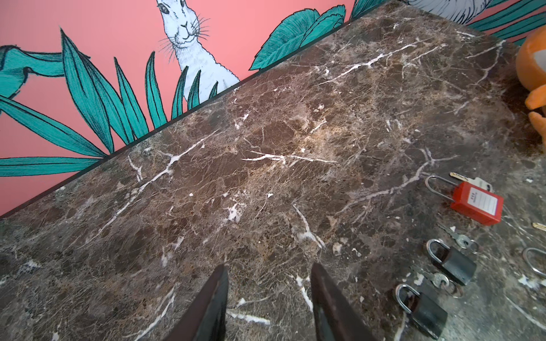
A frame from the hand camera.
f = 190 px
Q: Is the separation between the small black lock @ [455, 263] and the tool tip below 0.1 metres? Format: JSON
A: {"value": false}
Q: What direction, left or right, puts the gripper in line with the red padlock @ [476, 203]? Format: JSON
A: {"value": "right"}
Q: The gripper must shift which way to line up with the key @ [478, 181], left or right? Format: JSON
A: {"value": "right"}
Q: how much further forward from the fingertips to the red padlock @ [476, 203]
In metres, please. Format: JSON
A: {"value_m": 0.145}
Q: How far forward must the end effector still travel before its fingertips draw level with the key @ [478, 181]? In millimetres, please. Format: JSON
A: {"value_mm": 184}
